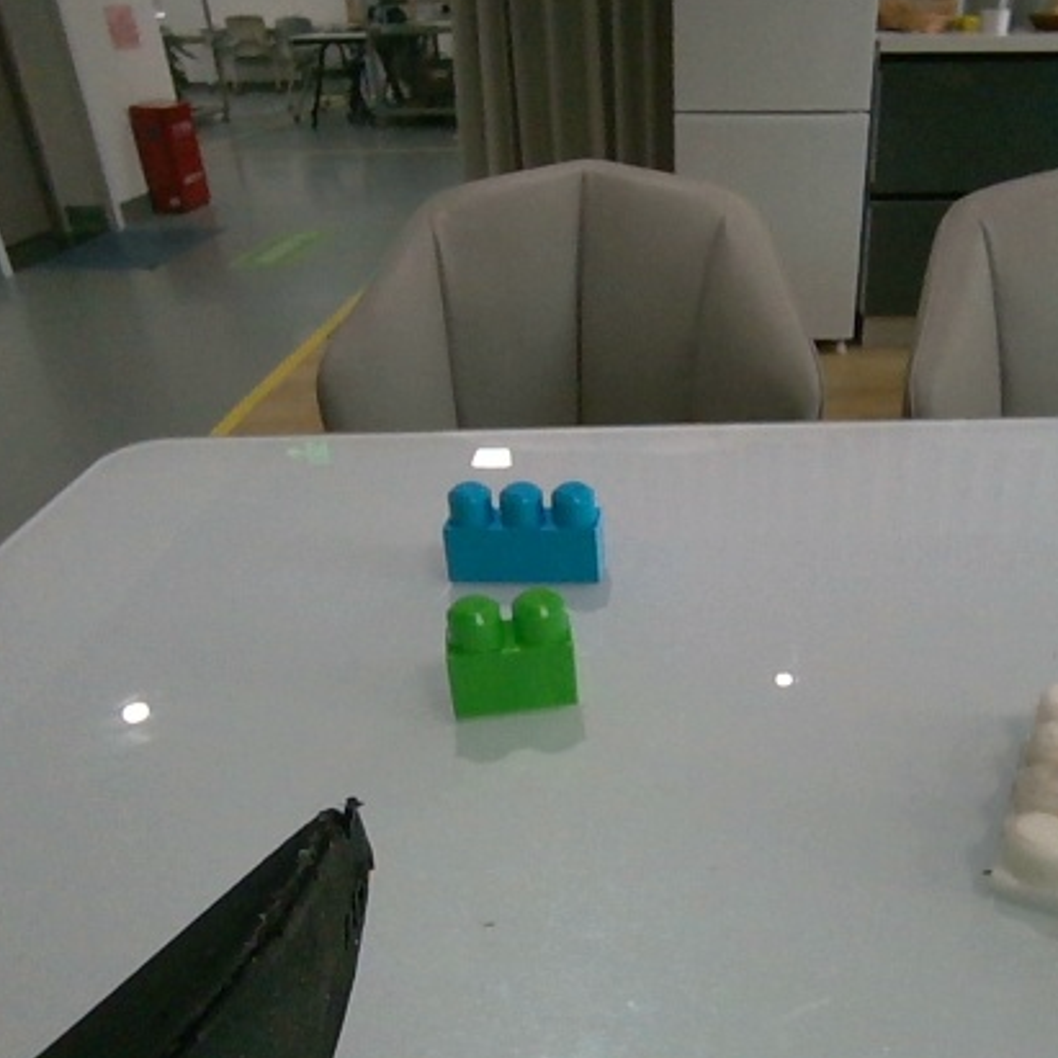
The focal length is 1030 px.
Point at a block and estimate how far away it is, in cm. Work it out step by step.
Pixel: (513, 541)
Opposite edges: (444, 532), (601, 532)
Size in the image = 601 − 444 = 157 px
True size ≈ 9.7 cm
Distance from the camera = focal length × true size / size in the image = 1030 × 9.7 / 157 = 63.6 cm
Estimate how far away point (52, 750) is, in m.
0.519
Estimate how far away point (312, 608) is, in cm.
63.0
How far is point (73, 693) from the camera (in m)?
0.563
